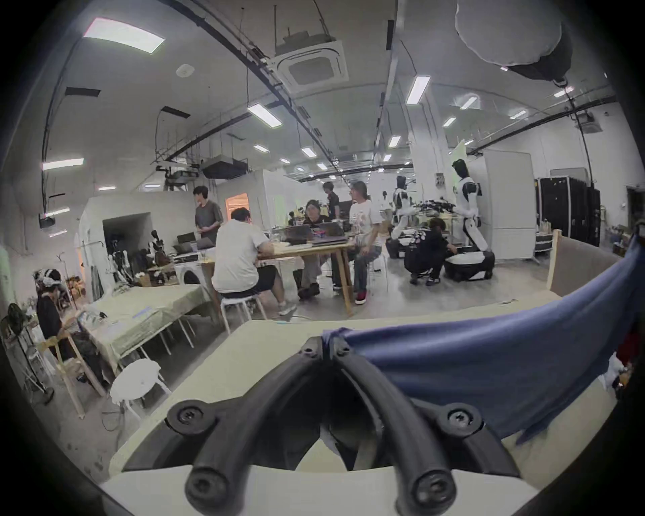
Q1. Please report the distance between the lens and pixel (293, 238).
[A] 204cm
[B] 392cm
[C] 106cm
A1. [A]

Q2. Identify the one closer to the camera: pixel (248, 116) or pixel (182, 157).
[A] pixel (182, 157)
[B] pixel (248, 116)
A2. [B]

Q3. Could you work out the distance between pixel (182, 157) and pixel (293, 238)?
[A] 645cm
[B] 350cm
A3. [A]

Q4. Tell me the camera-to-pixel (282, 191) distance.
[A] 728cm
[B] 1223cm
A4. [A]

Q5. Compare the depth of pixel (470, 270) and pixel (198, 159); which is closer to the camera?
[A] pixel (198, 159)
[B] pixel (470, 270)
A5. [B]

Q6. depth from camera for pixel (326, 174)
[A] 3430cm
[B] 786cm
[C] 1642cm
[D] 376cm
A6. [B]

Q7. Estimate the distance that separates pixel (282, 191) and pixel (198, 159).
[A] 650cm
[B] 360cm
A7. [B]

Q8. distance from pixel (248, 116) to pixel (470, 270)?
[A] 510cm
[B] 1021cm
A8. [A]

